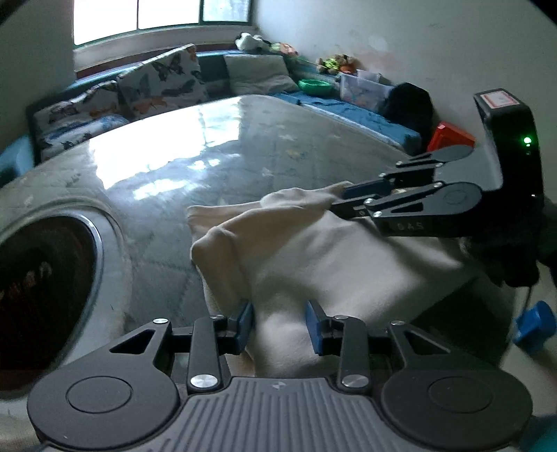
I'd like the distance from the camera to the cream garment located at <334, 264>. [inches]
It's about 7.6in away.

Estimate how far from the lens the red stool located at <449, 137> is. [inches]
Looks like 52.6in.

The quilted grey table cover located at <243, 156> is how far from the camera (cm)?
Depth: 34.5cm.

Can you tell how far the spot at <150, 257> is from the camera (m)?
About 0.207m.

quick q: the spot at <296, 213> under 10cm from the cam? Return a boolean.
False

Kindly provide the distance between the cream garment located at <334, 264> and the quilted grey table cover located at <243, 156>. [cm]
It comes to 22.5cm.

